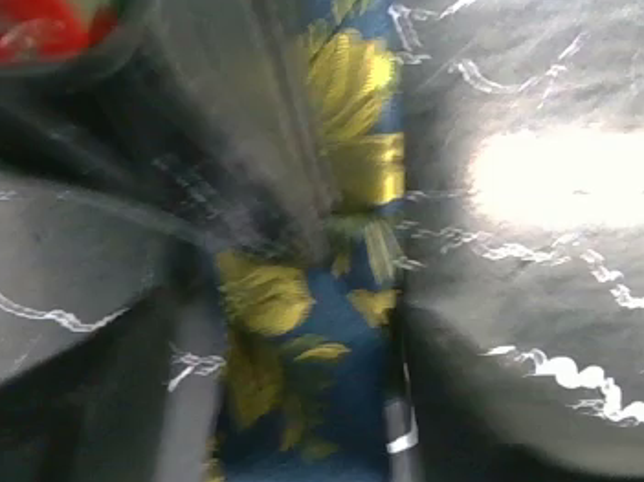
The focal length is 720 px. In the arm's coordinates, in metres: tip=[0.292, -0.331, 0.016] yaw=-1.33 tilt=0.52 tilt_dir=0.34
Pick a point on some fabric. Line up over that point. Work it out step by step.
Fabric: at (299, 424)
Going straight down, the gripper lands at: (287, 308)
Offset right in the picture ≈ 0.005 m
Offset up in the picture ≈ -0.006 m
Picture right, in the arm's axes = (cos(yaw), sin(yaw)) = (cos(-1.33), sin(-1.33)) = (0.238, -0.971)
Picture up, in the arm's axes = (-sin(yaw), cos(yaw)) = (0.971, 0.238)
Move = offset right × picture right + offset up × picture up = 0.005 × (0.238, -0.971) + (-0.006) × (0.971, 0.238) = (-0.005, -0.006) m
Target = tip + move = (0.292, -0.331) + (-0.005, -0.006) = (0.287, -0.337) m
Length of the move = √((-0.005)² + (-0.006)²) = 0.008 m
Already lined up (within 0.02 m)? 0.008 < 0.02, so yes
